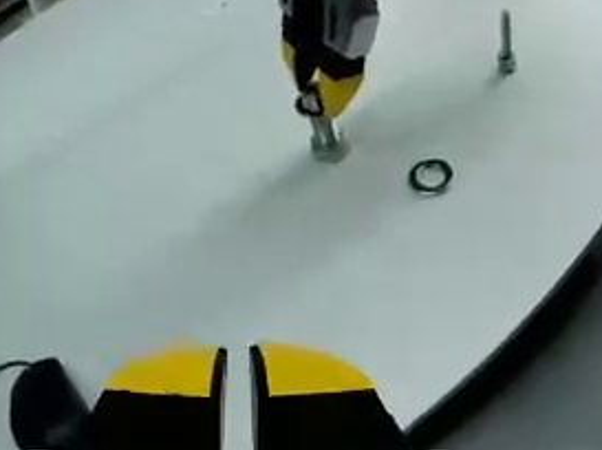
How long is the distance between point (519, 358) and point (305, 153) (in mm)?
248

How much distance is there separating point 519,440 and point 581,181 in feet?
0.63

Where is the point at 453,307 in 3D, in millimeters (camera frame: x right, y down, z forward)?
(99, 56, 290)

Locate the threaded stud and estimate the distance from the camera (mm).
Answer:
(327, 135), 382 mm

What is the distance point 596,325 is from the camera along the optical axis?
0.26 m

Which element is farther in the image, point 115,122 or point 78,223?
point 115,122

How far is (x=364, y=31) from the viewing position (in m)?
0.27

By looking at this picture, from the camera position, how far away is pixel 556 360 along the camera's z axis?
9.99 inches

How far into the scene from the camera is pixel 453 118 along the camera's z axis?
387mm

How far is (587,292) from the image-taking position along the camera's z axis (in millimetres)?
273

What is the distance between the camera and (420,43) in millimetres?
462

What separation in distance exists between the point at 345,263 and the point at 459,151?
5.24 inches

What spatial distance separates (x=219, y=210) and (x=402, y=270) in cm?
16.5

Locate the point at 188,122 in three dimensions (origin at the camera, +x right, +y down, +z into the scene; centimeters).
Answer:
(-12.1, -11.0, 48.7)

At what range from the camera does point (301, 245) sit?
35.1cm

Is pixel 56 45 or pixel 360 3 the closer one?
pixel 360 3

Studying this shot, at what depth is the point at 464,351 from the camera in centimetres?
27.1

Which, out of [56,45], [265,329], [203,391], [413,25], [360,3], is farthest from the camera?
[56,45]
